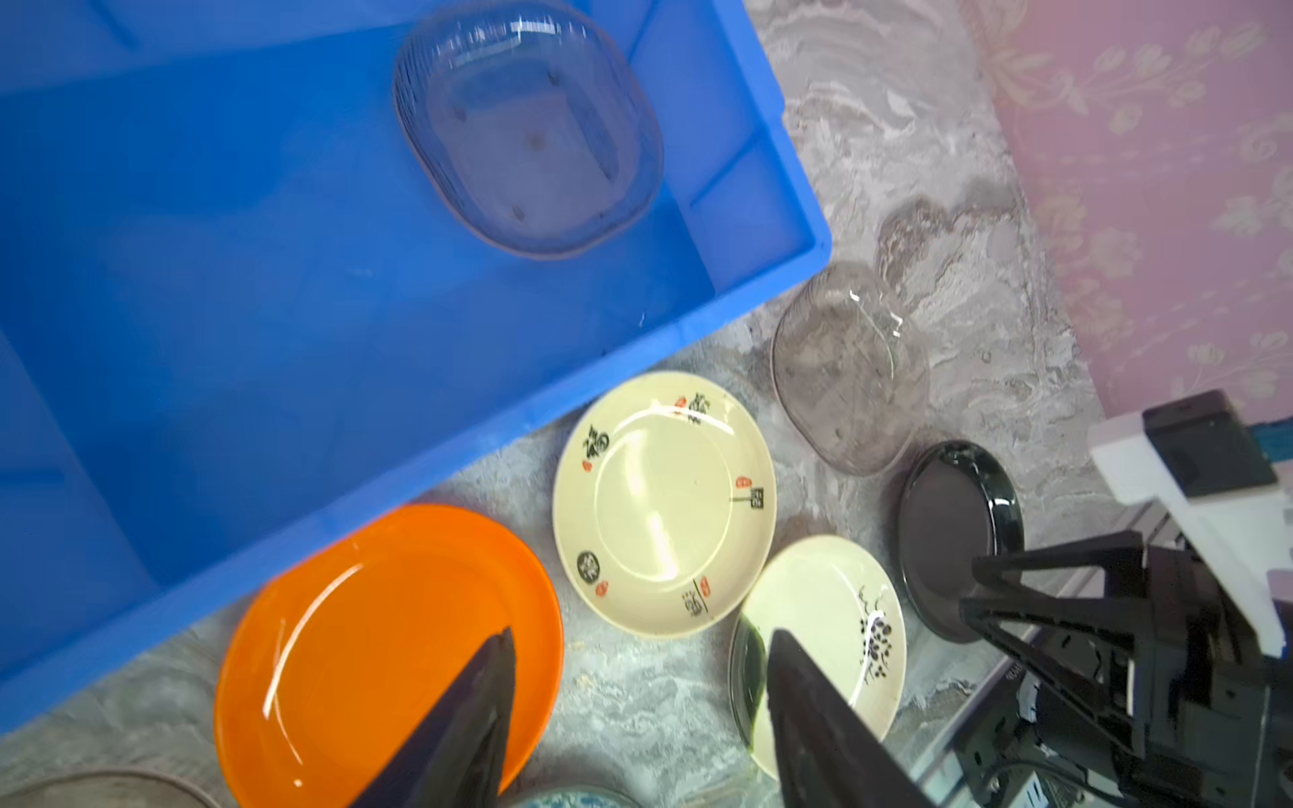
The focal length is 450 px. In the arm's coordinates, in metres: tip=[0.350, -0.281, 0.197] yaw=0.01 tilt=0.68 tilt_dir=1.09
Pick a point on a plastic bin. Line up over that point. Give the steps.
Plastic bin: at (271, 343)
Going straight down, the gripper lands at: (522, 530)
Offset right in the image ≈ -0.124 m
Offset up in the image ≈ 0.091 m
Image right, in the arm's axes = (cos(yaw), sin(yaw)) = (cos(0.01), sin(0.01)) = (1.000, 0.010)
Image up, in the arm's axes = (-sin(yaw), cos(yaw)) = (-0.010, 1.000)
Move = offset right × image right + offset up × image up = -0.124 × (1.000, 0.010) + 0.091 × (-0.010, 1.000) = (-0.125, 0.090) m
Target = tip + move = (0.350, -0.281) + (-0.125, 0.090) = (0.225, -0.191) m
Distance to move = √((-0.125)² + 0.090²) = 0.154 m
Lined up already (within 0.02 m)? 0.154 ≥ 0.02, so no
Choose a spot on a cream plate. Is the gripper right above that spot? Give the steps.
Cream plate: at (667, 483)
Going straight down, the gripper lands at: (522, 530)
Offset right in the image ≈ 0.091 m
Offset up in the image ≈ 0.023 m
Image right, in the arm's axes = (cos(yaw), sin(yaw)) = (cos(0.01), sin(0.01)) = (1.000, 0.010)
Image up, in the arm's axes = (-sin(yaw), cos(yaw)) = (-0.010, 1.000)
Move = offset right × image right + offset up × image up = 0.091 × (1.000, 0.010) + 0.023 × (-0.010, 1.000) = (0.091, 0.024) m
Target = tip + move = (0.350, -0.281) + (0.091, 0.024) = (0.441, -0.257) m
Distance to move = √(0.091² + 0.024²) = 0.094 m
Lined up (within 0.02 m)? 0.094 ≥ 0.02, so no
